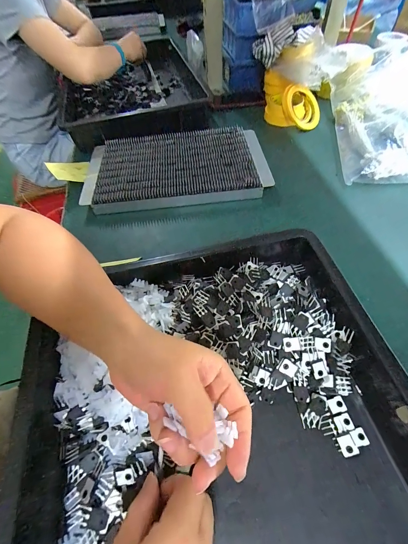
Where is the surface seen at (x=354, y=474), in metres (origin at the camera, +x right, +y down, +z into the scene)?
(0.150, 0.202, 0.254)

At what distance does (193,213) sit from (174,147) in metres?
0.188

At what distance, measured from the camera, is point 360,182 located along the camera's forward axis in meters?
0.518

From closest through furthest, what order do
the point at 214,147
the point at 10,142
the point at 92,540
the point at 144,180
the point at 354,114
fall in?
the point at 92,540 → the point at 144,180 → the point at 214,147 → the point at 354,114 → the point at 10,142

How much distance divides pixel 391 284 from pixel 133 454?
1.255 feet

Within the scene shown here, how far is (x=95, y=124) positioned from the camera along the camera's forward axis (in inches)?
22.77

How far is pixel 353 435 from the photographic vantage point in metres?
0.270

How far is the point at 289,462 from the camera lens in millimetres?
263

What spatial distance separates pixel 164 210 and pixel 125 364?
36.8 cm

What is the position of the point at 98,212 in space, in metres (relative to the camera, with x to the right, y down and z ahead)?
(-0.208, -0.117, 0.506)

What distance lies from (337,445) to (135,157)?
0.600m

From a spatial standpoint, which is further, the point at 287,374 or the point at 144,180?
the point at 144,180

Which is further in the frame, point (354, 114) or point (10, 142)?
point (10, 142)

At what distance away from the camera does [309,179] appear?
527 mm

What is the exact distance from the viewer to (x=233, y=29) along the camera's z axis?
0.698 metres

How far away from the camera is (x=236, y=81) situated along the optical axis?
78.8 centimetres

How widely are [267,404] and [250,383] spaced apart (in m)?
0.029

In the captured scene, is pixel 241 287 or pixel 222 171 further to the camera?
pixel 222 171

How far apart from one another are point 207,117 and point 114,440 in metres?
0.759

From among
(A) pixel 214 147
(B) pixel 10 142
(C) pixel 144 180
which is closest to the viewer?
(C) pixel 144 180

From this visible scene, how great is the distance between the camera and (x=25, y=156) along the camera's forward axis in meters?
0.847

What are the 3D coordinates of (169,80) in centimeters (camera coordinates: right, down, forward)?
(-11.6, -64.0, 85.2)

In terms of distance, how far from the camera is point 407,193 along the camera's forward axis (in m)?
0.495
